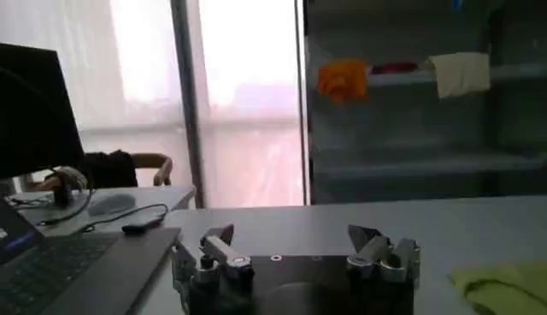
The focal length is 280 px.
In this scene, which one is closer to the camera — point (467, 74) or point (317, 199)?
point (467, 74)

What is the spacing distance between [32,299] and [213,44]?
1588mm

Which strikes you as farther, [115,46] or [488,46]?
[115,46]

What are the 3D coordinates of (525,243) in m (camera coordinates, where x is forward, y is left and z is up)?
(0.420, -0.376, -0.124)

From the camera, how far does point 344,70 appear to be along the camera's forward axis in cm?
106.8

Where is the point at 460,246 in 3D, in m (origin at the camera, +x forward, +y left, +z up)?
(0.424, -0.282, -0.129)

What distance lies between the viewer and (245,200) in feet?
6.081

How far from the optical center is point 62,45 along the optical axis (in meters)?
1.758

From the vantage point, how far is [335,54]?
4.762 ft

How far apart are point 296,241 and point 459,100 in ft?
4.563

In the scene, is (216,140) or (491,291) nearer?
(491,291)

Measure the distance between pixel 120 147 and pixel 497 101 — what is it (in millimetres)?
2175

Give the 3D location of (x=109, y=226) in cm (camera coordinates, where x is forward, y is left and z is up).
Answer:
(58.4, 34.3, -13.6)

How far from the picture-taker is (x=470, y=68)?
3.453 feet

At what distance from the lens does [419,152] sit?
133.7 centimetres

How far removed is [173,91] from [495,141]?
1.799 meters

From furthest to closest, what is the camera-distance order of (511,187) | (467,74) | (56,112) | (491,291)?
1. (511,187)
2. (467,74)
3. (56,112)
4. (491,291)

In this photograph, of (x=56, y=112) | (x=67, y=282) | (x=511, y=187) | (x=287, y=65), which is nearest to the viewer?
(x=67, y=282)

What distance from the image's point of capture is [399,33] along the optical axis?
1410 mm

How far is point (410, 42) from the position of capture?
1416mm

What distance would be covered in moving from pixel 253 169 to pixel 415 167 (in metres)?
0.973

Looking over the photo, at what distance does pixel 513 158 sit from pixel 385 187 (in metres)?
0.553

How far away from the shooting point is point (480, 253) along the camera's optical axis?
0.400 metres
